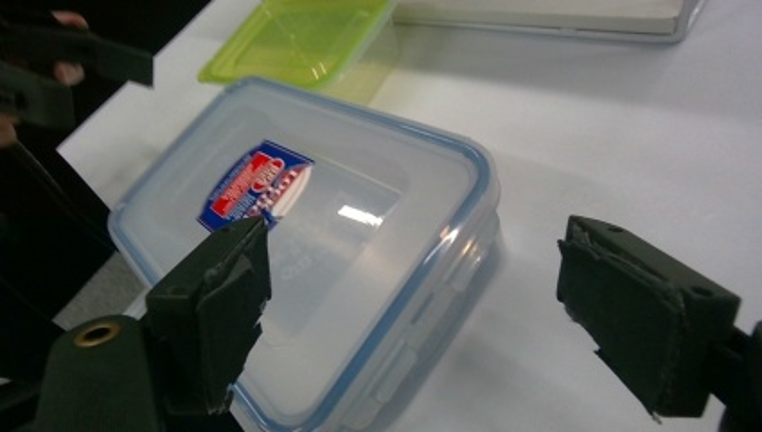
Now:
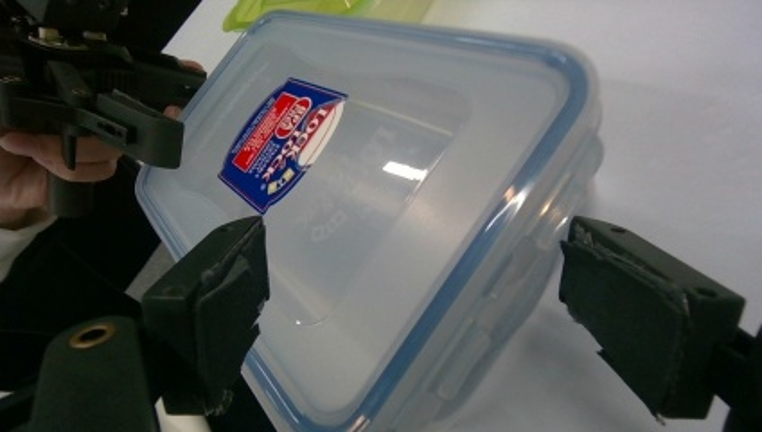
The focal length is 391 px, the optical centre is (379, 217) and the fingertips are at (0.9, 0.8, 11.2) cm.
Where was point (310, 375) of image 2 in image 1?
[276, 387]
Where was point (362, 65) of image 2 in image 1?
[327, 137]
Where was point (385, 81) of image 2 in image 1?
[346, 152]
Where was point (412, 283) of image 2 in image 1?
[361, 312]
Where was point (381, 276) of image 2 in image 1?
[338, 307]
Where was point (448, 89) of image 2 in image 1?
[394, 164]
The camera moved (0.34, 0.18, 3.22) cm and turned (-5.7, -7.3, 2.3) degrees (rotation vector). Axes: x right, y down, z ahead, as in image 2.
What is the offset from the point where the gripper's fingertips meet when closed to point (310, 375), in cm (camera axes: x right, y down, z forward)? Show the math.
Match in image 1: (276, 387)
Lens distortion: small
With the camera's turn undone = (276, 387) rotated by (5.7, 7.3, -2.3) degrees = (336, 342)
Parallax in y = 342 - 375 = -33 px
Pixels from centre = 342 - 217 = 125 px
Depth = (focal length · move down - pixels from centre · move ahead) / parallax = (391 · 0.18 - 125 · 3.22) / (-33) = (70.38 - 402.5) / (-33) = -332.12 / (-33) = 10.1 cm
Right of the camera = (x - centre x) · depth / focal length = (310 - 379) · 10.1 / 391 = -1.8 cm
Down from the camera = (y - centre y) · depth / focal length = (375 - 217) · 10.1 / 391 = 4.1 cm
Offset = (right, down, depth) - fingertips = (-1.8, 4.1, 10.1) - (0.9, 0.8, 11.2) = (-2.7, 3.3, -1.1) cm
Between the fingers? no
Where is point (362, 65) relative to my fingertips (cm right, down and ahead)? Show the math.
Match in image 1: (327, 137)
Lens distortion: small
With the camera's turn undone = (327, 137) rotated by (5.7, 7.3, -2.3) degrees = (372, 98)
Parallax in y = 98 - 65 = 33 px
Pixels from centre = 98 - 217 = -119 px
Depth = (focal length · move down - pixels from centre · move ahead) / parallax = (391 · 0.18 - (-119) · 3.22) / 33 = (70.38 - (-383.18)) / 33 = 453.56 / 33 = 13.7 cm
Right of the camera = (x - centre x) · depth / focal length = (362 - 379) · 13.7 / 391 = -0.6 cm
Down from the camera = (y - centre y) · depth / focal length = (65 - 217) · 13.7 / 391 = -5.3 cm
Offset = (right, down, depth) - fingertips = (-0.6, -5.3, 13.7) - (0.9, 0.8, 11.2) = (-1.5, -6.1, 2.5) cm
Between the fingers? no
